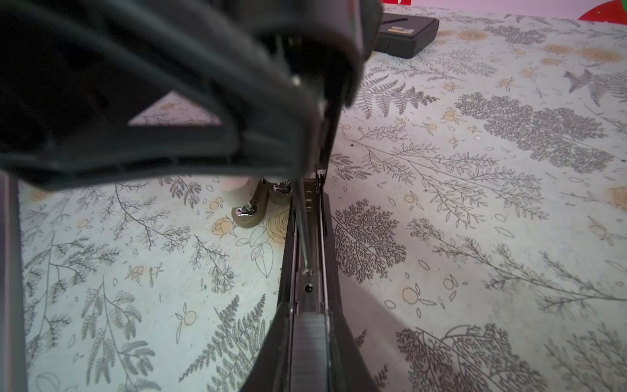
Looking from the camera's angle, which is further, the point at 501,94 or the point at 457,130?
the point at 501,94

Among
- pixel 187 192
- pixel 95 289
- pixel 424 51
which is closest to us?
pixel 95 289

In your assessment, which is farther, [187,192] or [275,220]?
[187,192]

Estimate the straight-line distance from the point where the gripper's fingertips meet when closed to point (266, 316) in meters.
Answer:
0.059

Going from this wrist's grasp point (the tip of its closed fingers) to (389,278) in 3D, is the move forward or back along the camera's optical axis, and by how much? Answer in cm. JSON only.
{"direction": "forward", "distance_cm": 5.0}

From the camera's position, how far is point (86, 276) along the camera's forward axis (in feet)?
0.576

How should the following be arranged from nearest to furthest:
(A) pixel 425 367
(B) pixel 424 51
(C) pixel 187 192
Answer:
(A) pixel 425 367 < (C) pixel 187 192 < (B) pixel 424 51

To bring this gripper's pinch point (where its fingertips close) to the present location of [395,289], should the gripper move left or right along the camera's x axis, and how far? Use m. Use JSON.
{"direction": "right", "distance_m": 0.056}

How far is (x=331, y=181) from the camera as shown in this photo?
0.202 m

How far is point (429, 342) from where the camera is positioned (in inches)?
4.81

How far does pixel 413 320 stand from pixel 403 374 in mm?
26

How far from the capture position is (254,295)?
0.150 meters

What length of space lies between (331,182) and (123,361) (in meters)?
0.184

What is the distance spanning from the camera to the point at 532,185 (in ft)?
0.570

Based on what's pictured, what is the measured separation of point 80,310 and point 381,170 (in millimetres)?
256

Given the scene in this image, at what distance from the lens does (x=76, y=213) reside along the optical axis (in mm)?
220

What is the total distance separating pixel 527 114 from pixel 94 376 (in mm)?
405

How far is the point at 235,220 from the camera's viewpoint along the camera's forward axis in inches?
7.17

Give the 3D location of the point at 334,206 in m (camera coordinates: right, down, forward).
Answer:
(0.021, 0.013, 0.185)

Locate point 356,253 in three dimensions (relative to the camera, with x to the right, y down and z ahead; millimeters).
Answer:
(34, 43, 157)

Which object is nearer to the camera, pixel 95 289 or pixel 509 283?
pixel 509 283

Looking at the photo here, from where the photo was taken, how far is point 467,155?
201mm

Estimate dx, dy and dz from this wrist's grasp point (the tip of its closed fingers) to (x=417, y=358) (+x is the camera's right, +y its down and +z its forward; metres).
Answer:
(0.059, 0.035, 0.024)

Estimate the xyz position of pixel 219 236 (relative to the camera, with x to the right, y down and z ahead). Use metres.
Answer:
(-0.075, 0.035, 0.182)

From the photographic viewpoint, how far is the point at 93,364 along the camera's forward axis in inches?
5.39

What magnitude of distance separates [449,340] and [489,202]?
0.105 meters

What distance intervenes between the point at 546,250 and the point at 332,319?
164 millimetres
